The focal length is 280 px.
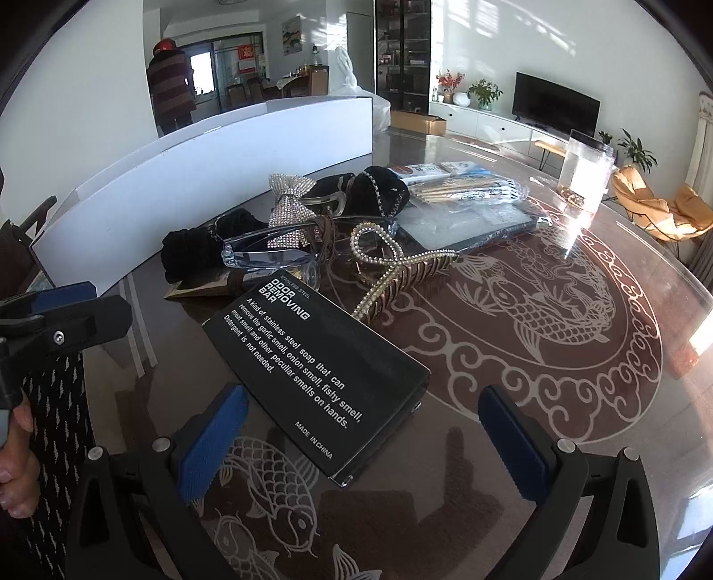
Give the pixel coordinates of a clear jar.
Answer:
[584,174]

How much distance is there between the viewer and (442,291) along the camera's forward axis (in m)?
0.18

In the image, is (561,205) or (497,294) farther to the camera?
(561,205)

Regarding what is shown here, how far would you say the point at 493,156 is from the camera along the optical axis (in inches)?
17.37

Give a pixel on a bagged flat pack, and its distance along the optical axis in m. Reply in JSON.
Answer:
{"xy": [468, 223], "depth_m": 0.224}

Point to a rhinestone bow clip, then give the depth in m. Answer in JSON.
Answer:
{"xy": [290, 210], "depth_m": 0.173}

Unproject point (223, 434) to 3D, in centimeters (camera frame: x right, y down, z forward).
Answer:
(-5.1, 4.8, 8.5)

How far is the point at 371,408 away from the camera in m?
0.10

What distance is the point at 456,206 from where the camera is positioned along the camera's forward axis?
0.23m

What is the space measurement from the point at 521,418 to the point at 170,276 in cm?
24.4

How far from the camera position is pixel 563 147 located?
5.602 feet

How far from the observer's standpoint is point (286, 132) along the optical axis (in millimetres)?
282

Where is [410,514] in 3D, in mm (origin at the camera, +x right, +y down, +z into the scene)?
(22, 92, 93)

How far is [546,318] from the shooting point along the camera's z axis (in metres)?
0.17

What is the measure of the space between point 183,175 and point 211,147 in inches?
1.65

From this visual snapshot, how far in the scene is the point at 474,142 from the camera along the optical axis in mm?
2304

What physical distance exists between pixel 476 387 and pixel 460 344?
0.097 ft

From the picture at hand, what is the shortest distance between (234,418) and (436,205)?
0.23m

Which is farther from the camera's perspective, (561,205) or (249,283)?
(561,205)

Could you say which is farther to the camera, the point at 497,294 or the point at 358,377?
the point at 497,294
